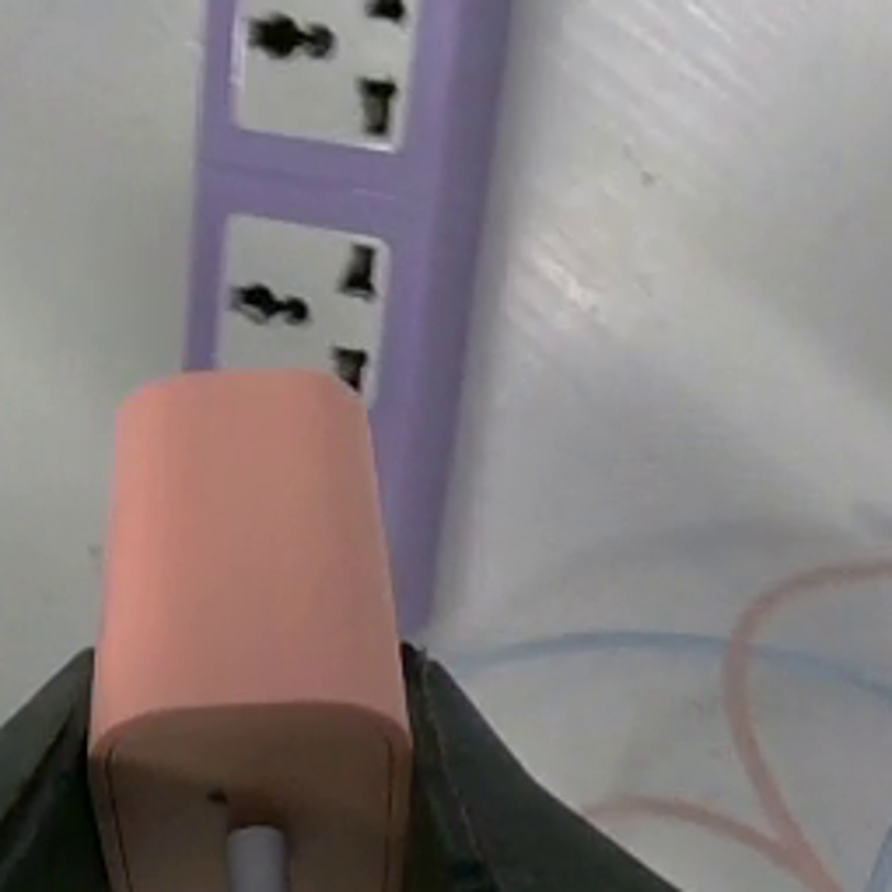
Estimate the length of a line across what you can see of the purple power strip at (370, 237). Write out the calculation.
Actual size ≈ 5.5 cm
Edge pixels: (195, 217), (480, 250)
Size in the image = √((480 − 195)² + (250 − 217)²) = 287 px
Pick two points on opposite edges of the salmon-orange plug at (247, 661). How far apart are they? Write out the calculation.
Actual size ≈ 2.6 cm
Edge pixels: (96, 667), (397, 657)
Size in the image = √((397 − 96)² + (667 − 657)²) = 301 px
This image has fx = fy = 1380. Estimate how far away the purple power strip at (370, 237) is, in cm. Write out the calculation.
Depth = focal length × actual size ÷ size in the image = 1380 × 5.5 ÷ 287 = 26.4 cm
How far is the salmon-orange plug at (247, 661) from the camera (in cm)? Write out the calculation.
Depth = focal length × actual size ÷ size in the image = 1380 × 2.6 ÷ 301 = 11.9 cm
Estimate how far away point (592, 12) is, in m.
0.251
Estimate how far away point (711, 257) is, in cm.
25.7
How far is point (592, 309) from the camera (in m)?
0.270
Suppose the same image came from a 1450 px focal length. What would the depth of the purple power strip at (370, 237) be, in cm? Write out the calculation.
Depth = focal length × actual size ÷ size in the image = 1450 × 5.5 ÷ 287 = 27.8 cm
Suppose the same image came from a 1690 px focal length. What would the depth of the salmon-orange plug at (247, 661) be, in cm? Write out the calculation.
Depth = focal length × actual size ÷ size in the image = 1690 × 2.6 ÷ 301 = 14.6 cm
